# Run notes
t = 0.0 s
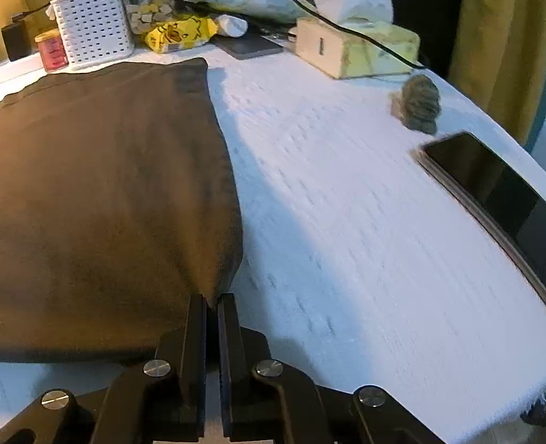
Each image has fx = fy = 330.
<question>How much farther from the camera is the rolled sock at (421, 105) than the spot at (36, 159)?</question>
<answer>3.2 centimetres</answer>
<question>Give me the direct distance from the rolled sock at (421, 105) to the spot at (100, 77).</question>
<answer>31.7 centimetres</answer>
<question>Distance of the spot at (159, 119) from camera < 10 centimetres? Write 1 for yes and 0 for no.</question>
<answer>0</answer>
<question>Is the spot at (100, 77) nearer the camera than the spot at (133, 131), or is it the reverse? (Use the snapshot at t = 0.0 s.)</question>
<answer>The spot at (133, 131)</answer>
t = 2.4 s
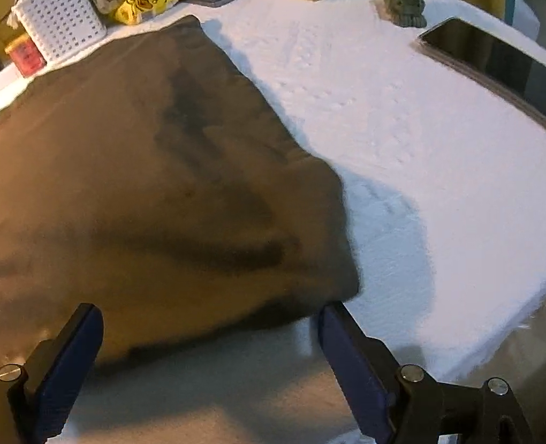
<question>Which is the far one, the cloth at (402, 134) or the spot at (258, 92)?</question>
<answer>The spot at (258, 92)</answer>
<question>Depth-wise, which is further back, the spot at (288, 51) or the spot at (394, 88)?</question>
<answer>The spot at (288, 51)</answer>
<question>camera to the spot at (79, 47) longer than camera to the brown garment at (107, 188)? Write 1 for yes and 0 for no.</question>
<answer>1</answer>
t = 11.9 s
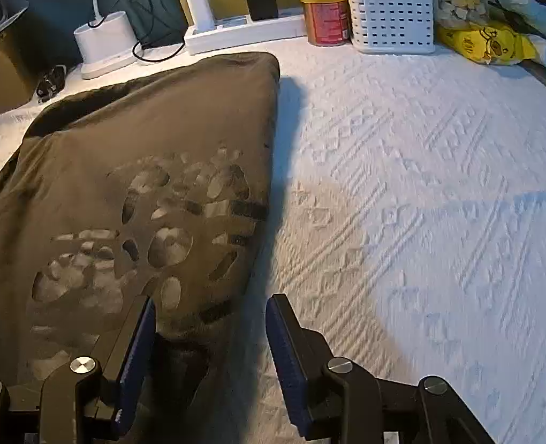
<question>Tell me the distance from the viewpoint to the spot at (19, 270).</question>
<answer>15.3 centimetres</answer>
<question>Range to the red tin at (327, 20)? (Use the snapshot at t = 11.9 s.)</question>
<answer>31.8 centimetres</answer>
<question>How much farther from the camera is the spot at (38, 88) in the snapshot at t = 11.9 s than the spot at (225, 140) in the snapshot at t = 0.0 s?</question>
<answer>15.8 centimetres</answer>
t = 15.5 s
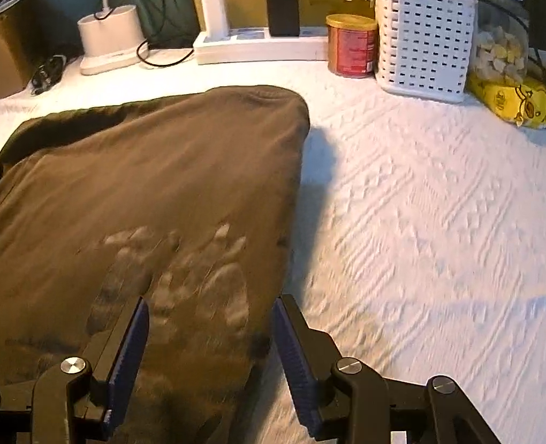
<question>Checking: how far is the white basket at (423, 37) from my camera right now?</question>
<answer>24.6 centimetres</answer>
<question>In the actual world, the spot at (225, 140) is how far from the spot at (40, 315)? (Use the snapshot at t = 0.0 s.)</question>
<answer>15.8 centimetres</answer>
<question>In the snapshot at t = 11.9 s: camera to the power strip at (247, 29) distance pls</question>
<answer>36.2 centimetres</answer>
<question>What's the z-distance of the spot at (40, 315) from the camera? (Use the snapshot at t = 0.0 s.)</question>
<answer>11.9 centimetres</answer>
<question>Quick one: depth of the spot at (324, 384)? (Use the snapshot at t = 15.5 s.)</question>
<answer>7.6 centimetres</answer>
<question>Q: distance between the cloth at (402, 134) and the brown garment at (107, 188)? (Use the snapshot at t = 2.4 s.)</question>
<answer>16.4 centimetres</answer>
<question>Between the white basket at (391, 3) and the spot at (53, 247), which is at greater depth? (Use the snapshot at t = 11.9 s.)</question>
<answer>The white basket at (391, 3)</answer>
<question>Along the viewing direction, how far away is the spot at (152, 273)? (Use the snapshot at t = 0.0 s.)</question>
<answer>14.1 centimetres</answer>
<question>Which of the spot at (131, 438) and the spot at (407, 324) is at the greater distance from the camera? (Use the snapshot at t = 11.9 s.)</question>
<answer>The spot at (407, 324)</answer>
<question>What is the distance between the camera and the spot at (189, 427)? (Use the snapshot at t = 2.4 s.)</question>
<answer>10.3 centimetres</answer>
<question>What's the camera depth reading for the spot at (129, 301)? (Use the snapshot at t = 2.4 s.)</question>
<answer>13.0 centimetres</answer>
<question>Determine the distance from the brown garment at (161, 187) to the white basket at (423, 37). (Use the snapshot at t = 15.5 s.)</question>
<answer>26.2 centimetres</answer>
